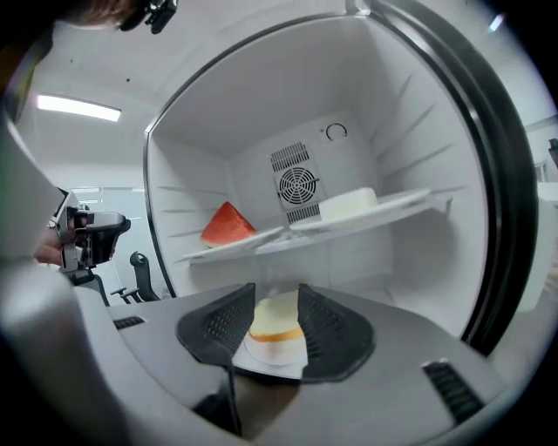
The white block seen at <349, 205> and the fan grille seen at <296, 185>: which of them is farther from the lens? The fan grille.
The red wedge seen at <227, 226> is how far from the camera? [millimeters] I'd say 178 millimeters.
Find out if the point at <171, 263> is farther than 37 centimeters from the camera No
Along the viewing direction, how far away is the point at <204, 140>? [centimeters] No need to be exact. Depth: 24 centimeters.
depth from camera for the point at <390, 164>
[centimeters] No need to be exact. Looks like 18 centimeters.
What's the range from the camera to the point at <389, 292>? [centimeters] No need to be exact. The camera is 20 centimeters from the point at <389, 292>.
